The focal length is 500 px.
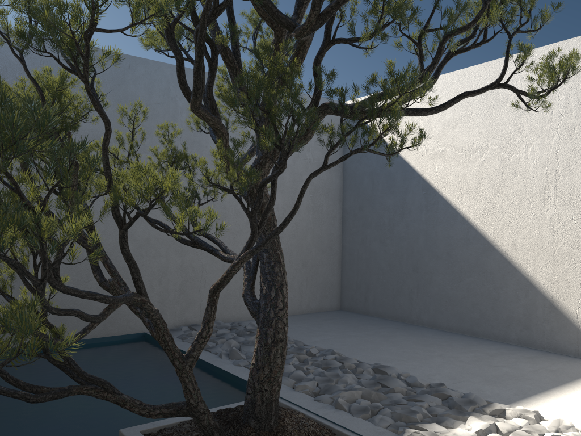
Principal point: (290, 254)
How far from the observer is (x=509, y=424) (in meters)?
2.77

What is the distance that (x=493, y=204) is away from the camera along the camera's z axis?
494 centimetres

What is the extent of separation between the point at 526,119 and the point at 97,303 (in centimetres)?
441

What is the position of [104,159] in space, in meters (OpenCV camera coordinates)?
(-0.56, -0.28, 1.50)

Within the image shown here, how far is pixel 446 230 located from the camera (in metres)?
5.39

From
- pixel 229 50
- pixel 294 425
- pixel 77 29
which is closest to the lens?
pixel 77 29

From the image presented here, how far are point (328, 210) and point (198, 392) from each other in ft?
15.0

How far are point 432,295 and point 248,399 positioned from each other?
3.59 m

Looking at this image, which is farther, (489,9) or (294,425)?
(294,425)

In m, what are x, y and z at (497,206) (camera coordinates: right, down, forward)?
(2.03, -0.46, 4.91)

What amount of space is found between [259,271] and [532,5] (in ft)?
14.0

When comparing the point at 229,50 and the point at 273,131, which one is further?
the point at 229,50

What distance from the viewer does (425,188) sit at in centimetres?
560

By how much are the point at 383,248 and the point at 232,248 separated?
6.01ft

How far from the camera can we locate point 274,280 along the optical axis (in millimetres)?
2468

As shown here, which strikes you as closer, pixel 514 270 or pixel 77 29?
pixel 77 29

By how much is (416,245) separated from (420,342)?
1.28 m

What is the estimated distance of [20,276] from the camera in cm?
198

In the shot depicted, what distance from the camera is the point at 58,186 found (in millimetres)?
1037

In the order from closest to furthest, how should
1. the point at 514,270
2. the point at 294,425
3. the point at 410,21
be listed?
the point at 410,21 < the point at 294,425 < the point at 514,270

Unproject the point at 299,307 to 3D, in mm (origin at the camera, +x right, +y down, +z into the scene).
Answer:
(118, 668, 6335)

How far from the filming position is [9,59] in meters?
4.30

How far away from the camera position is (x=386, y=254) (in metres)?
6.07
